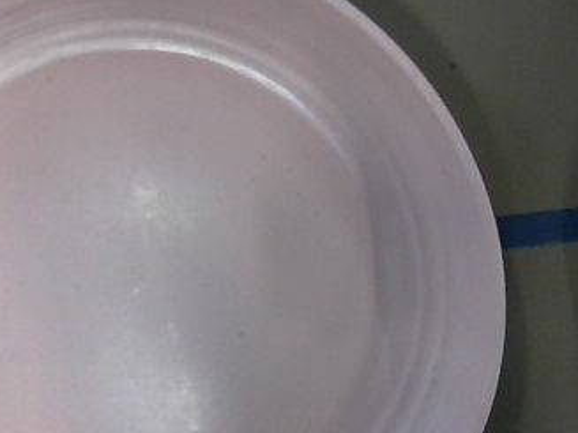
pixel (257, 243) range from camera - 234 millimetres.
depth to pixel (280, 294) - 238 millimetres.
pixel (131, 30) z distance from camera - 221 millimetres.
